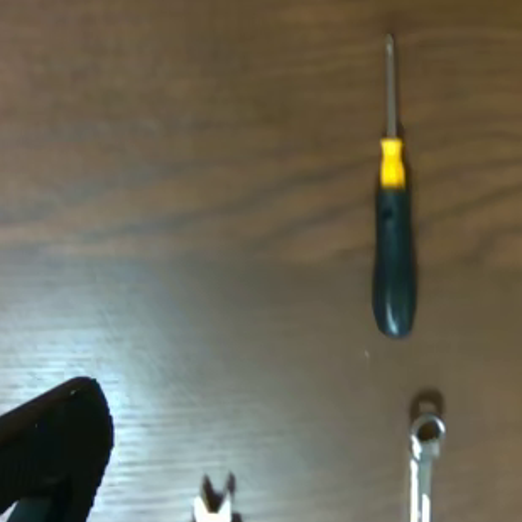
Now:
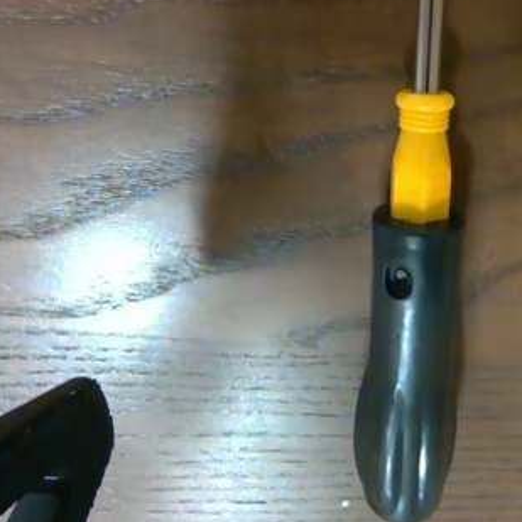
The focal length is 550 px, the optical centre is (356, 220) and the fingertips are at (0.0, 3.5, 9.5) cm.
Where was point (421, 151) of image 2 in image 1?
[392, 162]
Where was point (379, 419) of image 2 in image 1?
[382, 282]
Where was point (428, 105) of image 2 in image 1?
[394, 144]
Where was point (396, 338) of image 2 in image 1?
[387, 238]
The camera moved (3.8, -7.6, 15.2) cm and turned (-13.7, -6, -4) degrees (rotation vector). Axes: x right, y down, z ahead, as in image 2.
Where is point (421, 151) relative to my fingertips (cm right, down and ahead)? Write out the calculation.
Same point in image 1: (392, 162)
Lens distortion: small
Without the rotation = (392, 162) rotated by (13.7, 6, 4) degrees = (463, 26)
Parallax in y = 26 - 151 = -125 px
Pixels from centre = 26 - 220 = -194 px
Depth = (focal length · move down - pixels from centre · move ahead) / parallax = (550 · (-7.6) - (-194) · 15.2) / (-125) = (-4180 - (-2948.8)) / (-125) = -1231.2 / (-125) = 9.8 cm
Right of the camera = (x - centre x) · depth / focal length = (421 - 356) · 9.8 / 550 = 1.2 cm
Down from the camera = (y - centre y) · depth / focal length = (151 - 220) · 9.8 / 550 = -1.2 cm
From the fingertips = (right, down, depth) - fingertips = (1.2, -1.2, 9.8) - (0.0, 3.5, 9.5) = (1.2, -4.7, 0.3) cm
Would the fingertips close on that exact spot? no
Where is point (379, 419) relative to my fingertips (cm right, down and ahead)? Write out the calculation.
Same point in image 1: (382, 282)
Lens distortion: small
Without the rotation = (382, 282) rotated by (13.7, 6, 4) degrees = (441, 154)
Parallax in y = 154 - 419 = -265 px
Pixels from centre = 154 - 220 = -66 px
Depth = (focal length · move down - pixels from centre · move ahead) / parallax = (550 · (-7.6) - (-66) · 15.2) / (-265) = (-4180 - (-1003.2)) / (-265) = -3176.8 / (-265) = 12.0 cm
Right of the camera = (x - centre x) · depth / focal length = (379 - 356) · 12.0 / 550 = 0.5 cm
Down from the camera = (y - centre y) · depth / focal length = (419 - 220) · 12.0 / 550 = 4.3 cm
From the fingertips = (right, down, depth) - fingertips = (0.5, 4.3, 12.0) - (0.0, 3.5, 9.5) = (0.5, 0.8, 2.5) cm
Would the fingertips close on that exact spot? no
